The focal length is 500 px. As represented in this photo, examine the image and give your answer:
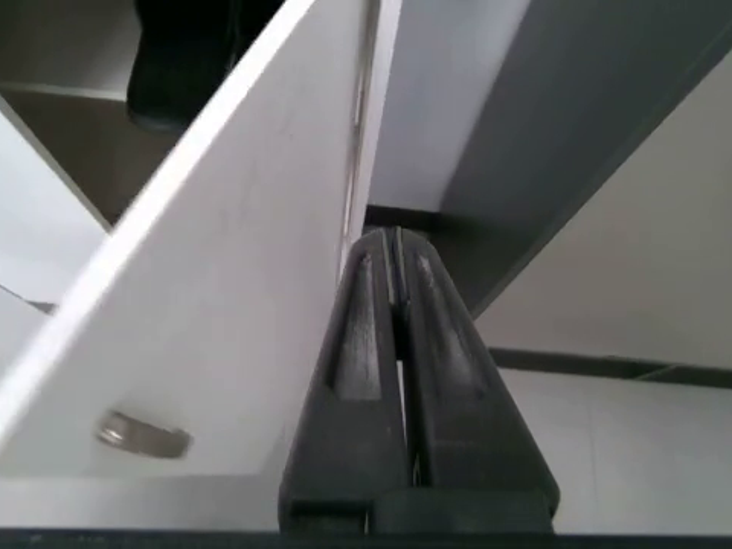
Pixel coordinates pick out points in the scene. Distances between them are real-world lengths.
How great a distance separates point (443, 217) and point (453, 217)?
87 mm

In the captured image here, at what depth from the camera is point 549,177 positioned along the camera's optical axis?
1.565ft

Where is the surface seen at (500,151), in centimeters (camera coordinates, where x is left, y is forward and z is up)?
(-17.0, 63.7, 15.7)

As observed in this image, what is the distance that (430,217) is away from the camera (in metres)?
1.025

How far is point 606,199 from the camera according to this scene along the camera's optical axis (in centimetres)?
40.1

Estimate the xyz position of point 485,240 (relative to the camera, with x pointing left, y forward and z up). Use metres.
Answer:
(-0.157, 0.665, 0.046)

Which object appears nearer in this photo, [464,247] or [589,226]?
[589,226]

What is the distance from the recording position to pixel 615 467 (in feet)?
3.244

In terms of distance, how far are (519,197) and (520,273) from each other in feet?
0.278

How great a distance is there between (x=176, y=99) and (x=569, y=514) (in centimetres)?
97.8

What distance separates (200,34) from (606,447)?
1.008 metres

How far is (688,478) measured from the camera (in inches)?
39.02

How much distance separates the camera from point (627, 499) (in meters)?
0.974

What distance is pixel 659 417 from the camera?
101.9 centimetres

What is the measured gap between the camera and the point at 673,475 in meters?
0.991

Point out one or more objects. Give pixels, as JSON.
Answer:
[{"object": "door", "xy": [177, 305]}]
